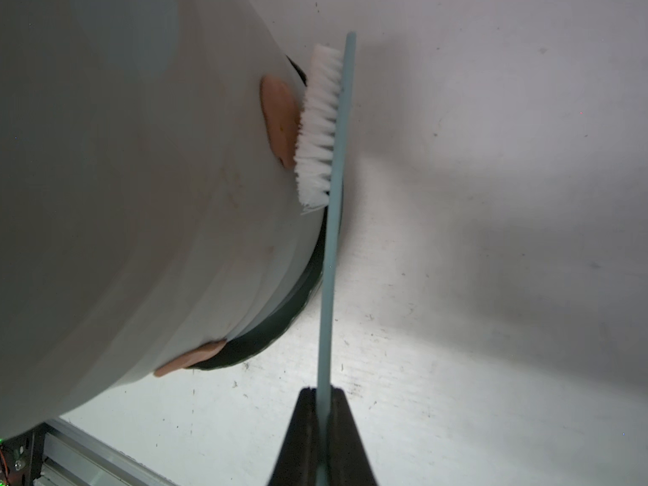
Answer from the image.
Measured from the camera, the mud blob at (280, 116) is 10 centimetres away.
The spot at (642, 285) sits 14 centimetres from the camera.
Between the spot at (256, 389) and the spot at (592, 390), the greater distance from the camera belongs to the spot at (256, 389).
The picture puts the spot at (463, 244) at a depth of 16 centimetres.
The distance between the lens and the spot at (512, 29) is 16 centimetres.
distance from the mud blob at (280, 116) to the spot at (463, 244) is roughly 12 centimetres
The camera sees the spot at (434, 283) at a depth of 17 centimetres.
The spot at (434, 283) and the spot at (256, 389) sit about 14 centimetres from each other.
